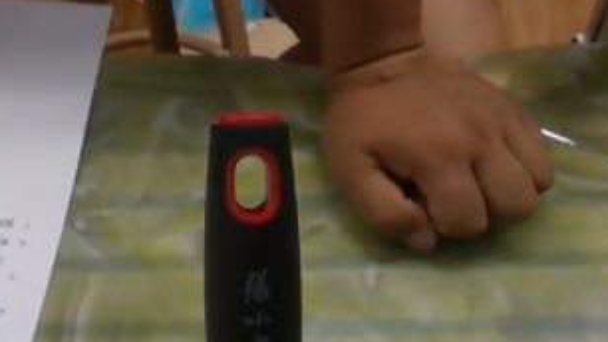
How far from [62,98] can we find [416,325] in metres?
0.250

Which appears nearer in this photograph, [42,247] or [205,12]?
[42,247]

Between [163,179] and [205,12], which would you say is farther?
[205,12]

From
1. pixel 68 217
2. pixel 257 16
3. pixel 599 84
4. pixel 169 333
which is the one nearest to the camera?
pixel 169 333

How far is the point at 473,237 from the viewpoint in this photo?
0.491 metres

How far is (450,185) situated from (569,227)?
81 millimetres

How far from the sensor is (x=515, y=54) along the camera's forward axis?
0.544 m

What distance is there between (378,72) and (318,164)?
0.206ft

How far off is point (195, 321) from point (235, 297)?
1.047ft

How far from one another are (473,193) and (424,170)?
0.028m

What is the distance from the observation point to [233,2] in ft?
4.083

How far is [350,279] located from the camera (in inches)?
18.69

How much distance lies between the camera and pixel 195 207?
501mm

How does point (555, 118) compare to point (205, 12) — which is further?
point (205, 12)

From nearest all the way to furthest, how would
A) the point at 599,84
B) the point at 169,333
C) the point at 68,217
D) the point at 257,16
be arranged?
the point at 169,333 → the point at 68,217 → the point at 599,84 → the point at 257,16

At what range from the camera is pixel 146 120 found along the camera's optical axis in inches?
21.09

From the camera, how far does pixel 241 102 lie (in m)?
0.545

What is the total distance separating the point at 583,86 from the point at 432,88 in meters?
0.098

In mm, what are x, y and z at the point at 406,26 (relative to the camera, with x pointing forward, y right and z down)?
(506, 56, -79)

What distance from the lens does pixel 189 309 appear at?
0.461 metres

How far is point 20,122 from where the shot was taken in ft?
1.738

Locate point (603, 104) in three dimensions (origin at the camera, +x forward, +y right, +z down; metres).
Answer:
(0.531, 0.173, -0.038)

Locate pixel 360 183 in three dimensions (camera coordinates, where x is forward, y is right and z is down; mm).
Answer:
(480, 30, 7)
